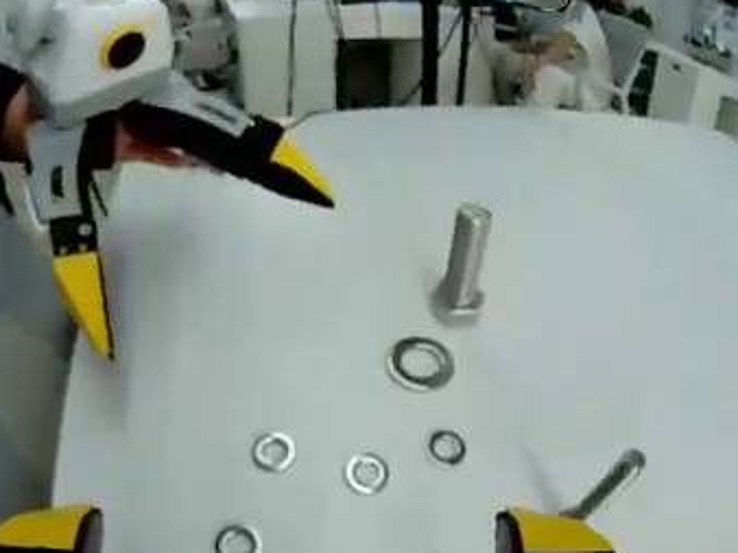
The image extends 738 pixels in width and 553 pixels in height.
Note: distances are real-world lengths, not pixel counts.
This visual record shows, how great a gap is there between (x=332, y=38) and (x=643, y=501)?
195.3 centimetres

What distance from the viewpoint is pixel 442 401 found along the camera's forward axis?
225 mm

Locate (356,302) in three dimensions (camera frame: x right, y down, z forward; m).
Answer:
(-0.007, 0.016, 0.279)

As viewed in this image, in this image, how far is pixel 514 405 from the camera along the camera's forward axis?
0.23 meters

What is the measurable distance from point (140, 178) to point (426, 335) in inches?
12.58

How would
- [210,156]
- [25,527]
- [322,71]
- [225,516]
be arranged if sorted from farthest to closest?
[322,71]
[210,156]
[225,516]
[25,527]

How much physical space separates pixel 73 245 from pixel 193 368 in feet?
0.30

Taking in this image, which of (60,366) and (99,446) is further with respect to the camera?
(60,366)

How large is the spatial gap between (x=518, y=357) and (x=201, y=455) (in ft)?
0.58

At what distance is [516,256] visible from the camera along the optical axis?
32.9 cm

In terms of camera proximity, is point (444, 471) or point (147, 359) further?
point (147, 359)

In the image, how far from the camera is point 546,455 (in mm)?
202

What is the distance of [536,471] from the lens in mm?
195

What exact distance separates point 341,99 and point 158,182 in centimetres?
177.2

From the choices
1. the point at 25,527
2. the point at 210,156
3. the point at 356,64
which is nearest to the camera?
the point at 25,527

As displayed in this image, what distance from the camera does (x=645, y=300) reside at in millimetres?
303

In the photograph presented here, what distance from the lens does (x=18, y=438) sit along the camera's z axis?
0.575 feet

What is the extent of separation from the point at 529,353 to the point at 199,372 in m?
0.18

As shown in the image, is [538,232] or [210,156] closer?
[210,156]

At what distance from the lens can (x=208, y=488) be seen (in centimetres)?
17.5

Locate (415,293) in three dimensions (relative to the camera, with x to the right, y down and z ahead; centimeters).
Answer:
(2.9, 1.1, 28.8)

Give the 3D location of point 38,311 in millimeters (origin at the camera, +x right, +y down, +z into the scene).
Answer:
(-199, 18, 229)

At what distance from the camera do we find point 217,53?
2.40 metres
